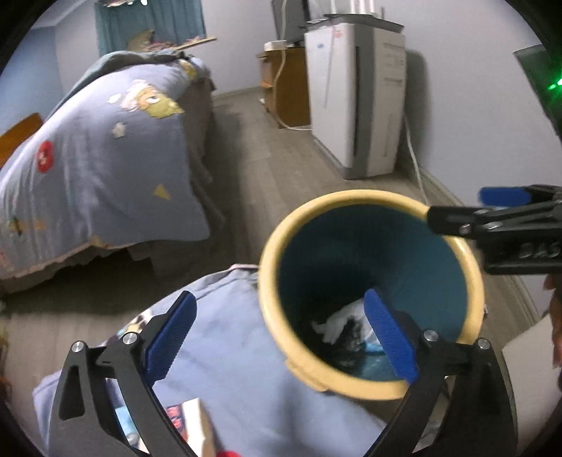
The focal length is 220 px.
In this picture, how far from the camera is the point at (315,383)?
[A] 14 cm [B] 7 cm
[A]
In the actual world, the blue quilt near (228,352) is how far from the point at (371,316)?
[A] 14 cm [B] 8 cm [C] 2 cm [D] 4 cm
[A]
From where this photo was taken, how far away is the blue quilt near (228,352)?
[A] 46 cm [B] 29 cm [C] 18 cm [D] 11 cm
[C]
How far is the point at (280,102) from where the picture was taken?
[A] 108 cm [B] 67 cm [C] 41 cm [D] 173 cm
[A]
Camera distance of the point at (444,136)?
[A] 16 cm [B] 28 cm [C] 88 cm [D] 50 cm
[D]
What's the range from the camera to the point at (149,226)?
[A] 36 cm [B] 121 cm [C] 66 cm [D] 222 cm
[A]
